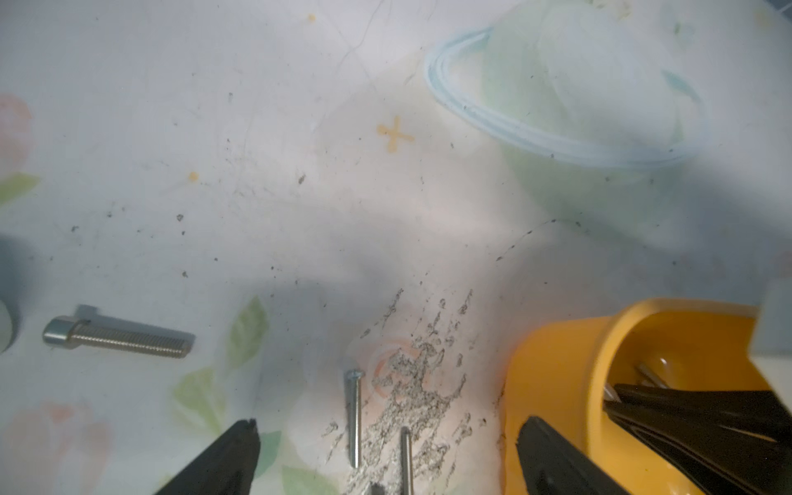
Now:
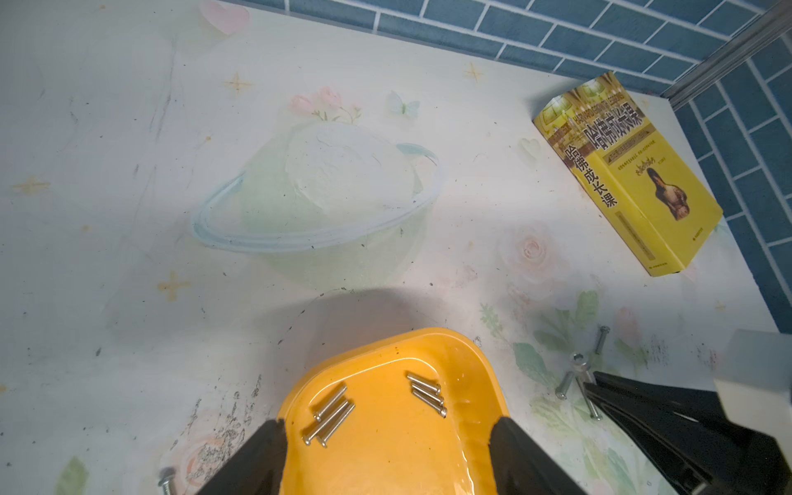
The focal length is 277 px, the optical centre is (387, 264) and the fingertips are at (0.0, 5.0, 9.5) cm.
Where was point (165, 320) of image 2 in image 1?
[379, 174]
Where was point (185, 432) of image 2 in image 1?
[379, 323]
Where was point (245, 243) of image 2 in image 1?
[480, 118]
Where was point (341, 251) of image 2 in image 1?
[582, 175]
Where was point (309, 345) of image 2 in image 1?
[530, 278]
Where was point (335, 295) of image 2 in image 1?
[568, 228]
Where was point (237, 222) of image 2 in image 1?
[475, 87]
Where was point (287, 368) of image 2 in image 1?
[502, 295]
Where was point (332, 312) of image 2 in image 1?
[562, 248]
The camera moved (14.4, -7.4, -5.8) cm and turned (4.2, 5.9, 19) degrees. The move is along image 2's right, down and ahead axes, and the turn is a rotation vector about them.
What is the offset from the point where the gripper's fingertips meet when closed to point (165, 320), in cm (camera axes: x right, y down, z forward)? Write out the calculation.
In image 1: (379, 174)
Lens distortion: small
Without the rotation = (379, 174) rotated by (-4.2, -5.9, -19) degrees = (326, 207)
Shift in x = 326 - 165 = 161 px
Pixels from centre = 326 - 387 = -61 px
Depth = (focal length * move right - pixels from centre * move ahead) / shift = (277 * 14.4 - (-61) * (-5.8)) / 161 = (3988.8 - 353.8) / 161 = 3635 / 161 = 22.6 cm
Right of the camera ~ -18.0 cm
Down from the camera ~ 4.2 cm
From the fingertips = (right, down, depth) - fingertips = (-18.0, 4.2, 22.6) - (0.0, 5.0, 9.5) = (-18.0, -0.8, 13.1) cm
Between the fingers? no
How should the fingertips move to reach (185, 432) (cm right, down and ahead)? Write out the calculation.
In image 1: (379, 323)
Lens distortion: small
Without the rotation = (379, 323) rotated by (-4.2, -5.9, -19) degrees = (374, 349)
Shift in x = 374 - 185 = 189 px
Pixels from centre = 374 - 387 = -13 px
Depth = (focal length * move right - pixels from centre * move ahead) / shift = (277 * 14.4 - (-13) * (-5.8)) / 189 = (3988.8 - 75.4) / 189 = 3913.4 / 189 = 20.7 cm
Right of the camera ~ -15.1 cm
Down from the camera ~ 11.7 cm
From the fingertips = (right, down, depth) - fingertips = (-15.1, 11.7, 20.7) - (0.0, 5.0, 9.5) = (-15.1, 6.7, 11.2) cm
Between the fingers? no
